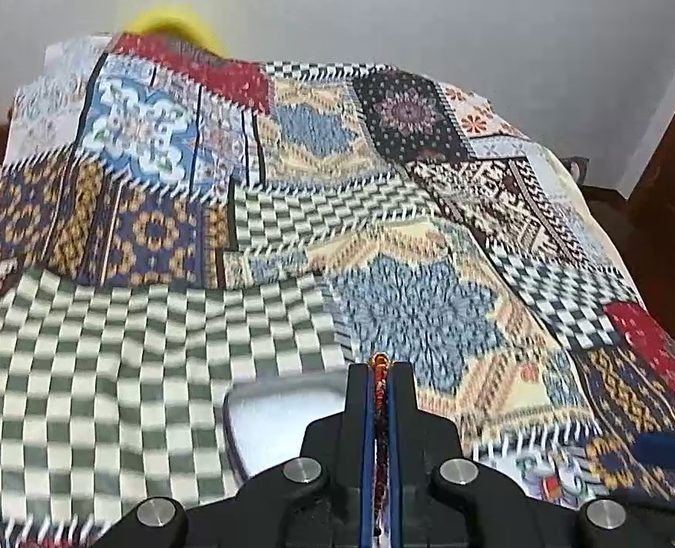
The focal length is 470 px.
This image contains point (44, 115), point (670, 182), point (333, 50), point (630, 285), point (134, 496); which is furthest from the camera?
point (670, 182)

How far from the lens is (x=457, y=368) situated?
1.029 feet

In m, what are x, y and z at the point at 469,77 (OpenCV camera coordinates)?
(0.447, -0.679, 1.484)

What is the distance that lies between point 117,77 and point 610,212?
2.200 meters

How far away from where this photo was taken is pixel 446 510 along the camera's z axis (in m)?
0.073

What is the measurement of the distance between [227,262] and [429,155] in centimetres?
37.8

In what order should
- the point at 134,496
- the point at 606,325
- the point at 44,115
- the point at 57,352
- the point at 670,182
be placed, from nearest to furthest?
the point at 134,496, the point at 57,352, the point at 606,325, the point at 44,115, the point at 670,182

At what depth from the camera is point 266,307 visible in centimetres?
35.1

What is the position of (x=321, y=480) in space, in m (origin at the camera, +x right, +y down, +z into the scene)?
(-0.004, 0.037, 0.080)

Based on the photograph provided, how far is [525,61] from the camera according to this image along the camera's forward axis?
1.474 m

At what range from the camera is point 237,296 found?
0.366 meters

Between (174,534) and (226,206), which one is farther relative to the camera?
(226,206)

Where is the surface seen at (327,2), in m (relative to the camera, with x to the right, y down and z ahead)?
(-0.044, -0.779, 1.201)

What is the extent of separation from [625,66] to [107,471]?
2105 mm

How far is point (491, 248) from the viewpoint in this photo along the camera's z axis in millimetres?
459

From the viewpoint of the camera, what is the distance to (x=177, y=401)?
0.266 meters

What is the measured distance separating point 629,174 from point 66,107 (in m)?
2.340

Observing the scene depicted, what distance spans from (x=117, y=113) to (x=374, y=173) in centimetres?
30.4

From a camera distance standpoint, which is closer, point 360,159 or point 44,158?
point 44,158

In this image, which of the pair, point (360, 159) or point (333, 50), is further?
point (333, 50)

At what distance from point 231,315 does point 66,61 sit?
41.4cm

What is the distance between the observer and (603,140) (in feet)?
6.006

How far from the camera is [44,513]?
0.194m
